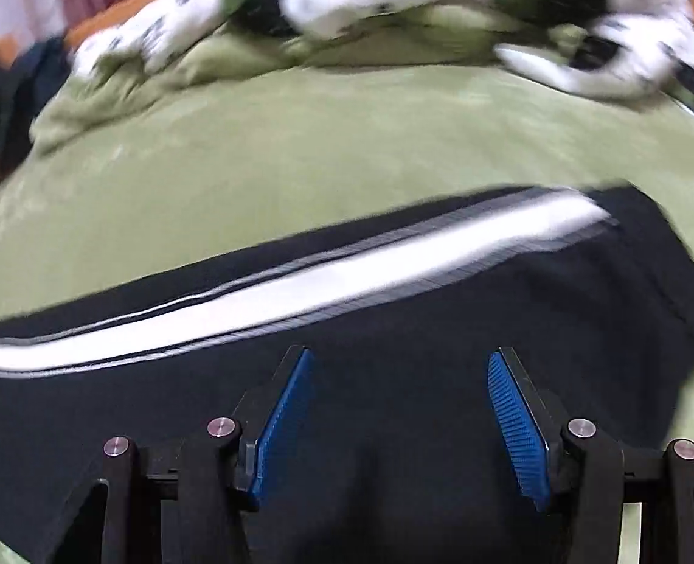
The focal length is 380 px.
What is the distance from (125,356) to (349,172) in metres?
0.270

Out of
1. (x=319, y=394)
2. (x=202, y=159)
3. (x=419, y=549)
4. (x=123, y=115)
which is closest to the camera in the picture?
(x=419, y=549)

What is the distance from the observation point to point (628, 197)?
0.202 m

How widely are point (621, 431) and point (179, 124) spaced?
2.226ft

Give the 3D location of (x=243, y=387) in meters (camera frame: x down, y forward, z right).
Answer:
(0.066, 0.221, -0.065)

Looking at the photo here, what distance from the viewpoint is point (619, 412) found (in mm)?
153

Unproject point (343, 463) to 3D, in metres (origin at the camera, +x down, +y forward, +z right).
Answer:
(0.095, 0.181, -0.004)

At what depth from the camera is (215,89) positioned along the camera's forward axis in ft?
2.052

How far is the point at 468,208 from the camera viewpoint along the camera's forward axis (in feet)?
0.815

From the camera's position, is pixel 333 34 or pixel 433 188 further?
pixel 333 34

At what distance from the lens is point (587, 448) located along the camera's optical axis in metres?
0.061

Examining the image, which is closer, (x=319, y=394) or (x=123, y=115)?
(x=319, y=394)

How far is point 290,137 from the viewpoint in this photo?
1.442 ft

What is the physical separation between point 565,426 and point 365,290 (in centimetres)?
17.5

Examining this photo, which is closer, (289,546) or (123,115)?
(289,546)

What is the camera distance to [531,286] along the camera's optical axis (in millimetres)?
204

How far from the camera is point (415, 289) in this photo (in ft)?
0.752

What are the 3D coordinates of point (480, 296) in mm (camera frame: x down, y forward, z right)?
(9, 213, 79)

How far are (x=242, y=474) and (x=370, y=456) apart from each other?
12.8 cm

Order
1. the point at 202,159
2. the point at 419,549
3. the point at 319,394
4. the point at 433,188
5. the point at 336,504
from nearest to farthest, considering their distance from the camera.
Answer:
the point at 419,549, the point at 336,504, the point at 319,394, the point at 433,188, the point at 202,159

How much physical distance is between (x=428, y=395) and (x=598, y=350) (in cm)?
10.0

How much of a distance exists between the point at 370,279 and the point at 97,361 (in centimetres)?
22.8

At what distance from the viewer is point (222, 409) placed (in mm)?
215
